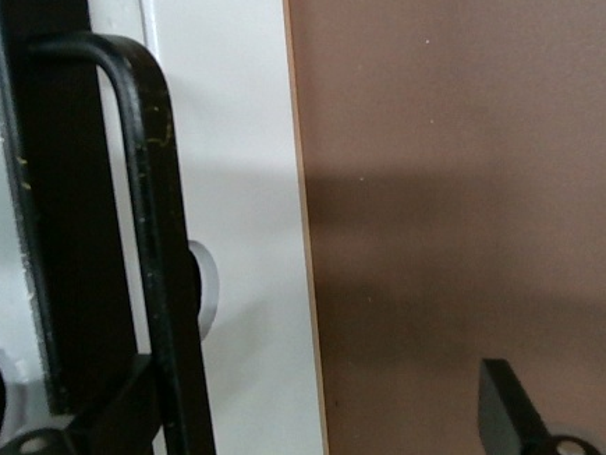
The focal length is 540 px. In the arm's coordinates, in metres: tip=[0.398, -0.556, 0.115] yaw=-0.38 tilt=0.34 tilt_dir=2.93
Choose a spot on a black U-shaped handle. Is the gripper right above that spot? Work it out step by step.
Black U-shaped handle: at (155, 261)
Going straight down, the gripper lands at: (415, 268)
Gap right in the picture ≈ -0.029 m
Gap up in the picture ≈ 0.048 m
Picture right, in the arm's axes = (cos(yaw), sin(yaw)) = (cos(-0.38), sin(-0.38)) = (0.929, -0.371)
Picture up, in the arm's axes = (-sin(yaw), cos(yaw)) = (0.371, 0.929)
Move = gap right * picture right + gap up * picture up = -0.029 * (0.929, -0.371) + 0.048 * (0.371, 0.929) = (-0.009, 0.055) m
Goal = tip + move = (0.398, -0.556) + (-0.009, 0.055) = (0.389, -0.501) m
Distance to move = sqrt((-0.009)^2 + 0.055^2) = 0.056 m
Lined up (within 0.02 m)? 0.056 >= 0.02, so no
